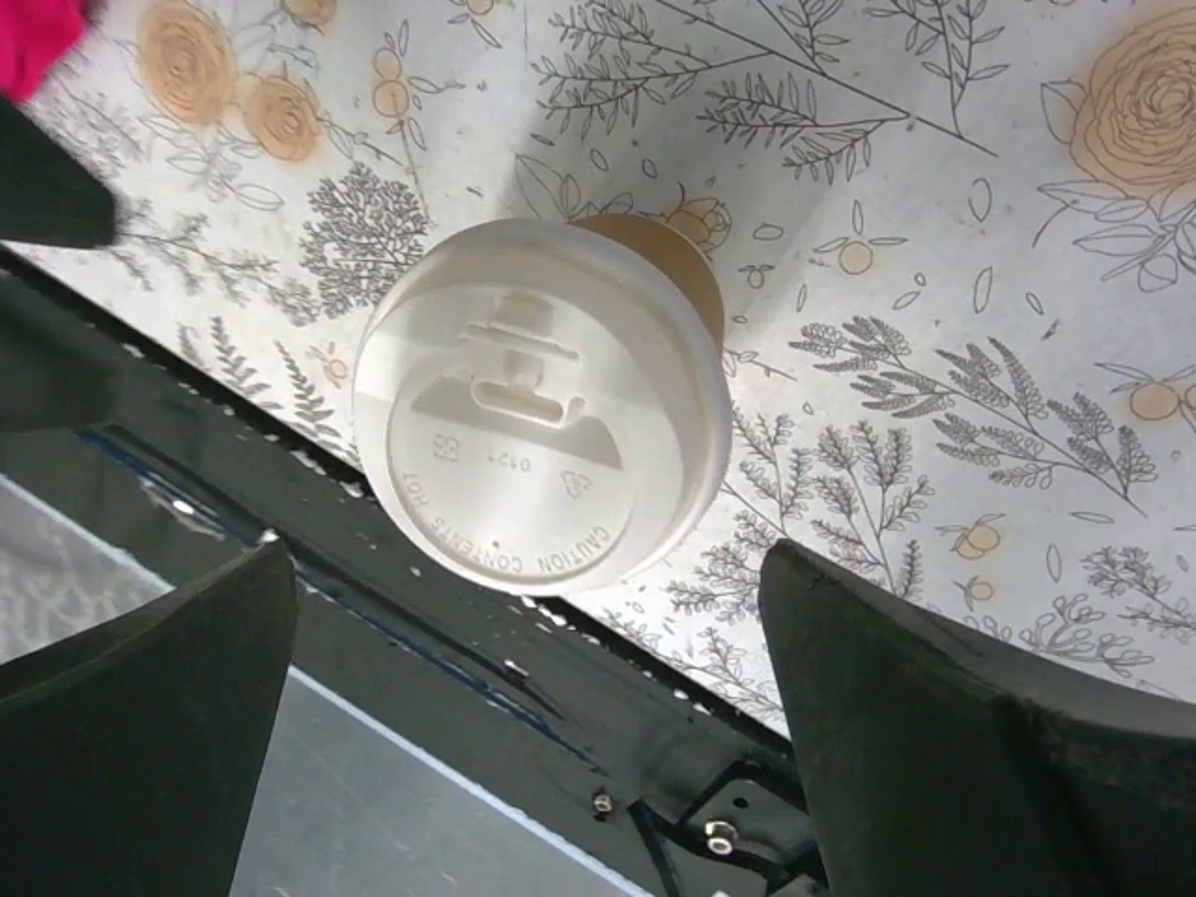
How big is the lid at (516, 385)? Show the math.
Real size ≈ 8.1 cm
Endpoints: (406, 275), (673, 542)
Size in pixels = √((673 − 406)² + (542 − 275)²) = 378 px
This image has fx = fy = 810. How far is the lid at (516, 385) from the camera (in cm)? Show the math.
Depth = focal length × real size / size in pixels = 810 × 8.1 / 378 = 17.4 cm
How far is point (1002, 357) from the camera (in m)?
0.229
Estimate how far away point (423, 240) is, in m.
0.275
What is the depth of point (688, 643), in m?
0.314
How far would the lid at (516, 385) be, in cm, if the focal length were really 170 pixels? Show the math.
Depth = focal length × real size / size in pixels = 170 × 8.1 / 378 = 3.6 cm
